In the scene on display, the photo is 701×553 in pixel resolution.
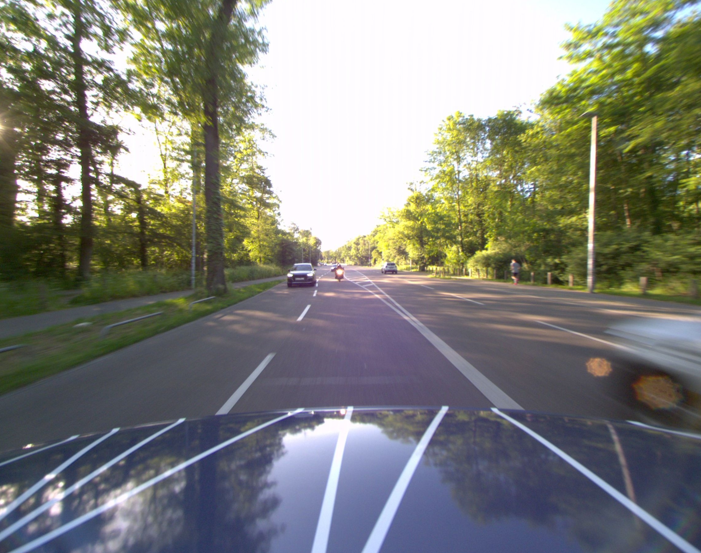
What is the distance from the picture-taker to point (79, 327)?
24.0 ft

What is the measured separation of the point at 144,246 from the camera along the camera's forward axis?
817 inches

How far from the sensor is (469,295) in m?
13.8

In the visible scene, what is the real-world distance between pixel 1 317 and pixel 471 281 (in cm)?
2486

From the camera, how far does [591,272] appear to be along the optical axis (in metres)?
13.5

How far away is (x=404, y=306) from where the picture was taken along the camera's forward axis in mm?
10718

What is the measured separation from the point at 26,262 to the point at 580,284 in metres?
30.7

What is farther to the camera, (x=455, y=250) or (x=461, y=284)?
(x=455, y=250)

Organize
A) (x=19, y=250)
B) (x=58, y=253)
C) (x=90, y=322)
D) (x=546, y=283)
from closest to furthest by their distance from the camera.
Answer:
(x=90, y=322)
(x=19, y=250)
(x=58, y=253)
(x=546, y=283)

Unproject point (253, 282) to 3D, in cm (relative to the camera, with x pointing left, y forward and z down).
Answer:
(829, 2417, 52)

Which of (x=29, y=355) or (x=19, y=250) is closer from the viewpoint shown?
(x=29, y=355)

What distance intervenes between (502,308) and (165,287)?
50.9ft

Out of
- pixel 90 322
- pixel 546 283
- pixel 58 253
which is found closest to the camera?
pixel 90 322

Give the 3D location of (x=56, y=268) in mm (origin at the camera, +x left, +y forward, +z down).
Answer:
(16628, 15899, -475)

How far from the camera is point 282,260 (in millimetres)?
45617

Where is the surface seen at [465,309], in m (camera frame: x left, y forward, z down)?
(-4.05, 9.94, 1.15)

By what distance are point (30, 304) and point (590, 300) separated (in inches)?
787

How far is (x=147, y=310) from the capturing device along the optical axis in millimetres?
9563

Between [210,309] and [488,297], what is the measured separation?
11.7 meters

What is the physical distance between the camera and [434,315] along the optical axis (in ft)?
29.4

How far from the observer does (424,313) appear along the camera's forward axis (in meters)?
9.23

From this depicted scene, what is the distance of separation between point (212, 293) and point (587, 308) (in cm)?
1431

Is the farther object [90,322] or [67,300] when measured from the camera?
[67,300]
